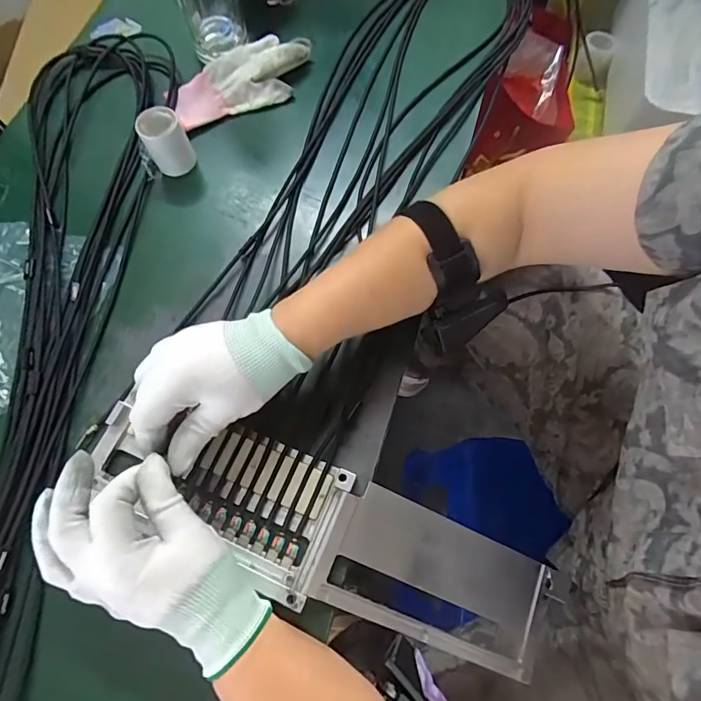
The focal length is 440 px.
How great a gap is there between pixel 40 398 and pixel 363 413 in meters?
0.276

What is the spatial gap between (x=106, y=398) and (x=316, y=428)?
184 mm

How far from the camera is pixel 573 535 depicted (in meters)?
0.434

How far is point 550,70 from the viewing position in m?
0.733

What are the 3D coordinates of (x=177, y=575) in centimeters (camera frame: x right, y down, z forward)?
(-10.4, 13.5, 26.7)

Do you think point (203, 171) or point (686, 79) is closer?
point (203, 171)

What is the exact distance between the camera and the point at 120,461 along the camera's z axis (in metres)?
0.362

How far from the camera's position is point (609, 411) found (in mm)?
411

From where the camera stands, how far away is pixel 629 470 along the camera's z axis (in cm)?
30.8

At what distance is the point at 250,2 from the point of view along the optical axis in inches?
20.14

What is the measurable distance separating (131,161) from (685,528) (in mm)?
531

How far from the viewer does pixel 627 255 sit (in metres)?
0.299

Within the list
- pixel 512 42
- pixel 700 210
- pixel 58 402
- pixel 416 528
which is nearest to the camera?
pixel 700 210

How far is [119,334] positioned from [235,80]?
11.81 inches

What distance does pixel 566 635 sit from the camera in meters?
0.419

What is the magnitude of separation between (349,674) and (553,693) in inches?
10.08

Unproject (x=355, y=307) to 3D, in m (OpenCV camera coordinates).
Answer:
(0.004, -0.030, 0.311)

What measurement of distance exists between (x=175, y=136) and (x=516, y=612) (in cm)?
53.2

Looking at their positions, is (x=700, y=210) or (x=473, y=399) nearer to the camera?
(x=700, y=210)

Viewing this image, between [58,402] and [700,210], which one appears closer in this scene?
[700,210]

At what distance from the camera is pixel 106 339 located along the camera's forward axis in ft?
1.330

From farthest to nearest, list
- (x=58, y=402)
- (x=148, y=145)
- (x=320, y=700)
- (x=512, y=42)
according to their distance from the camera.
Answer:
(x=512, y=42)
(x=148, y=145)
(x=58, y=402)
(x=320, y=700)

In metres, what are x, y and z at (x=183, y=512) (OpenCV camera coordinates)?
(-0.108, 0.106, 0.290)
